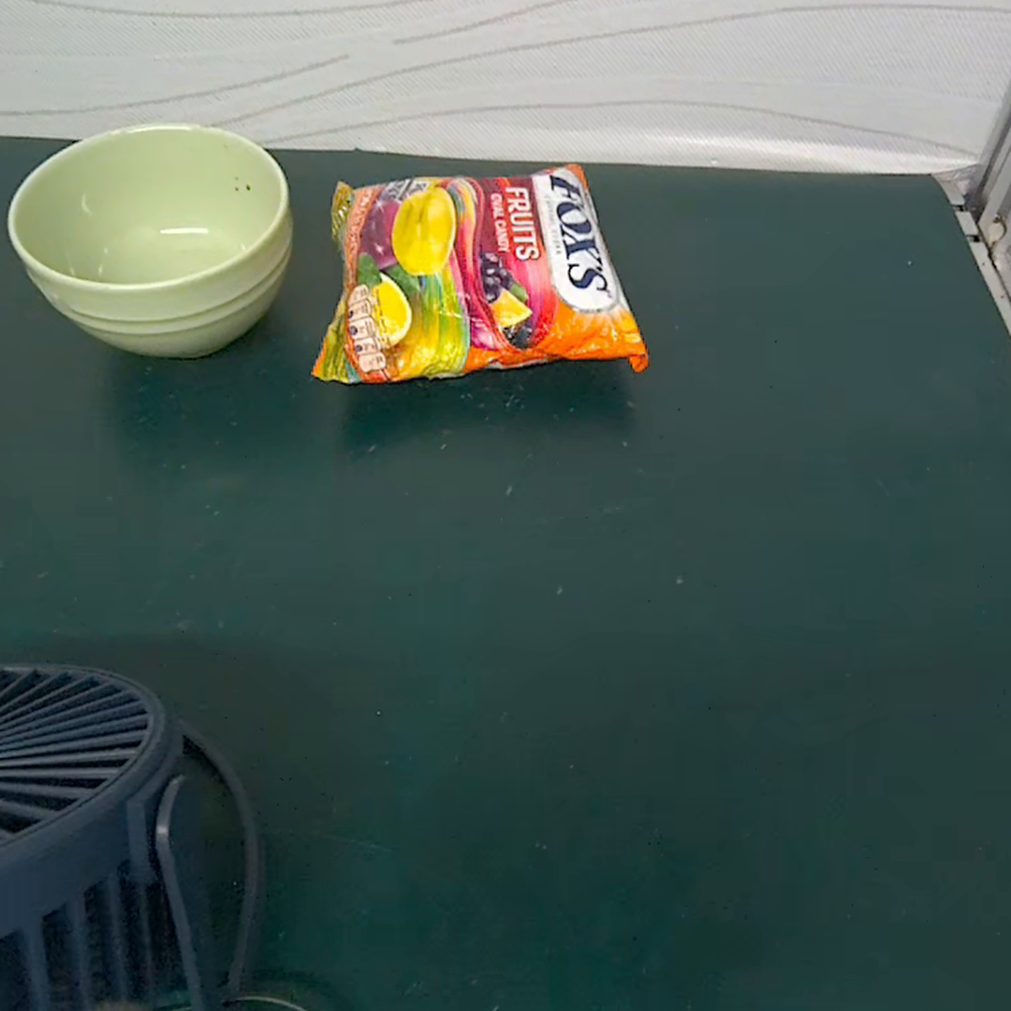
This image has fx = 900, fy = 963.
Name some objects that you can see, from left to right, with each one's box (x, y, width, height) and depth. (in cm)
light green bowl: [8, 126, 284, 230]; 45.3 cm
colorful candy bag: [315, 166, 333, 217]; 43.1 cm

